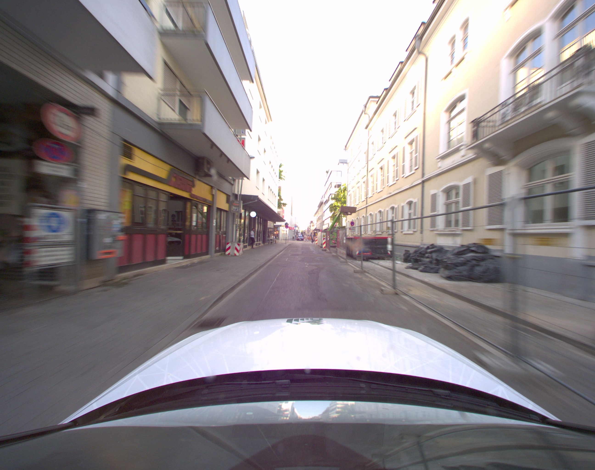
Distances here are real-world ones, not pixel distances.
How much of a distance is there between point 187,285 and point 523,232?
33.5 ft

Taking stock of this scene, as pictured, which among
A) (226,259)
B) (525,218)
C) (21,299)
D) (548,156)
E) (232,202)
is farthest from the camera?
(232,202)

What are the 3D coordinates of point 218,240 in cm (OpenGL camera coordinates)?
(-475, -37, -1269)

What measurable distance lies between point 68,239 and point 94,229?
419 mm

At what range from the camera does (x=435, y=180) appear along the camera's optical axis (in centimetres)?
1200

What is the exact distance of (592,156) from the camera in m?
5.39

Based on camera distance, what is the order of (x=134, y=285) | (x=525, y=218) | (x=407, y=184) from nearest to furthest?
(x=134, y=285) → (x=525, y=218) → (x=407, y=184)

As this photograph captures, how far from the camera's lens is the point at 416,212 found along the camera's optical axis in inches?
543

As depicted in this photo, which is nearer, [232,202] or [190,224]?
[190,224]

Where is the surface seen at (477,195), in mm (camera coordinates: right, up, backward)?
(7111, 1513, -9005)

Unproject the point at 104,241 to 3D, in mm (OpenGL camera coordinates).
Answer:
(-4293, -181, -4841)

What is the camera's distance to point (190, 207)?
10.7 metres

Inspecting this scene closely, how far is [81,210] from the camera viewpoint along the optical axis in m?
4.51

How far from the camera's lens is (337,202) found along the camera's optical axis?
5559 centimetres

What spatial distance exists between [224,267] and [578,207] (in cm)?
1090

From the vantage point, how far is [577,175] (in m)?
5.63

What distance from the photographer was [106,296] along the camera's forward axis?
4603mm

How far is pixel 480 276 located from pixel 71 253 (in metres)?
11.2

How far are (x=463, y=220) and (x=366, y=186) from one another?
52.2ft

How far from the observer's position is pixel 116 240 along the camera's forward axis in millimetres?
5134

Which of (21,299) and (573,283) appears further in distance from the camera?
(573,283)

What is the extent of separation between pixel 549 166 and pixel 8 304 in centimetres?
1311
